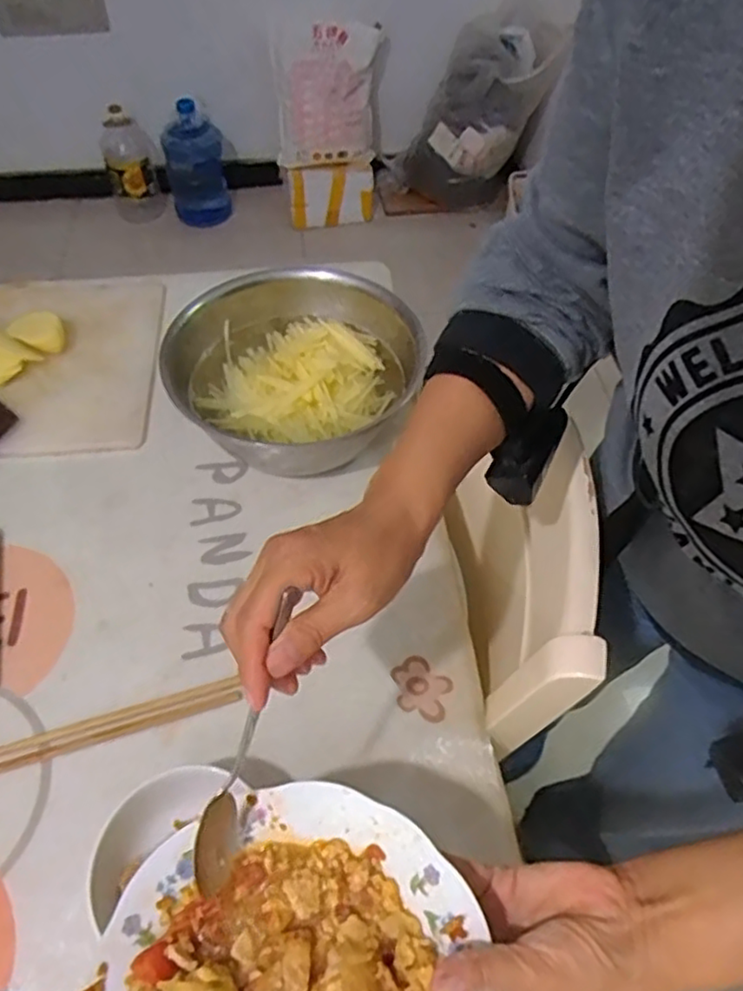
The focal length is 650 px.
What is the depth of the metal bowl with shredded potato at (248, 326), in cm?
66.2
